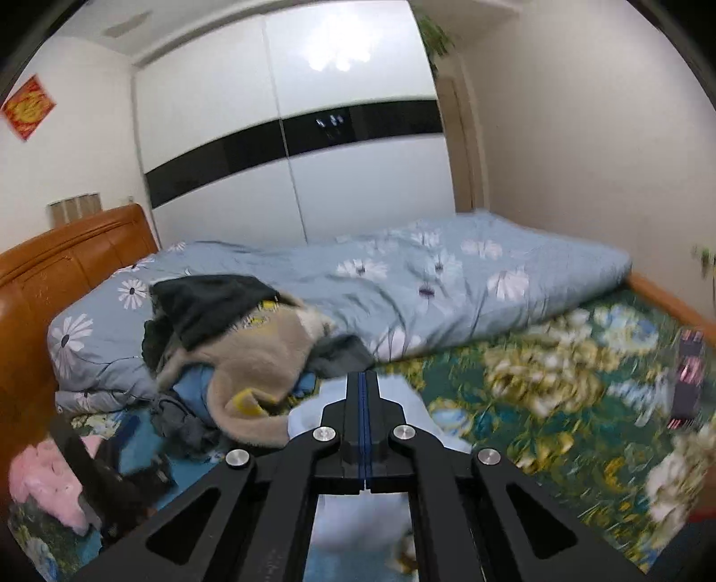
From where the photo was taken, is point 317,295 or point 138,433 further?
point 317,295

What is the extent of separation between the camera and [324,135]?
1.448 m

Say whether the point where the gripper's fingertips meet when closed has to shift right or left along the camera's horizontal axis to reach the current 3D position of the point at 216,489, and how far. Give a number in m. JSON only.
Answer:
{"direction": "left", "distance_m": 0.042}

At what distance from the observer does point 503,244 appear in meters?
0.875

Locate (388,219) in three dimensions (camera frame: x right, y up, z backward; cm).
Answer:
(20.5, 57.0, -171.1)

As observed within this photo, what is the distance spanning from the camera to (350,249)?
3.931 ft

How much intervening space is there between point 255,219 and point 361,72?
1204 mm

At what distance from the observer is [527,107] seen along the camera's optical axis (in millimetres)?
1634

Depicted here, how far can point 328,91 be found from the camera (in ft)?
4.305

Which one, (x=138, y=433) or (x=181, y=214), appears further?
(x=181, y=214)

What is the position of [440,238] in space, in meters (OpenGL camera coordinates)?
(0.348, 0.287, -1.089)

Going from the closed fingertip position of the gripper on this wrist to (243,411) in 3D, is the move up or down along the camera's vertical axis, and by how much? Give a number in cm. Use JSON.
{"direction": "down", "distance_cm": 12.9}

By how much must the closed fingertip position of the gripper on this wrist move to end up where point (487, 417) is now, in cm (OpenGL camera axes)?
(19.6, -12.9, -22.9)

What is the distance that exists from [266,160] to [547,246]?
1581 mm

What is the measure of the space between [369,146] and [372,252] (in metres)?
0.882

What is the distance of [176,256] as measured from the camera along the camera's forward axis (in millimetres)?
1111

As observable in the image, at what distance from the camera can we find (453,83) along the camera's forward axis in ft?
7.873

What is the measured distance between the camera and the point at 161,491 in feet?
0.999

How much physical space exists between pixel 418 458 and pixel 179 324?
49.9 centimetres

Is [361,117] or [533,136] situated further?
[533,136]

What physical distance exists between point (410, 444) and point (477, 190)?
371.0 centimetres

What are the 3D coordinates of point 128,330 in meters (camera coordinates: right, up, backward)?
(-0.764, -0.077, -0.680)

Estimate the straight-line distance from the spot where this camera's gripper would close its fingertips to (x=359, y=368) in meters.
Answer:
0.393

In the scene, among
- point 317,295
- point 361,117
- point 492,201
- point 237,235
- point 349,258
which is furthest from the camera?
point 492,201

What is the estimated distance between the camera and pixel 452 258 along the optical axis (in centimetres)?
85.4

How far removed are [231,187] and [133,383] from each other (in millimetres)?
1420

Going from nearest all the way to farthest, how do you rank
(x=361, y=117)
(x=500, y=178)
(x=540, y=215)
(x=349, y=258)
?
(x=349, y=258), (x=361, y=117), (x=540, y=215), (x=500, y=178)
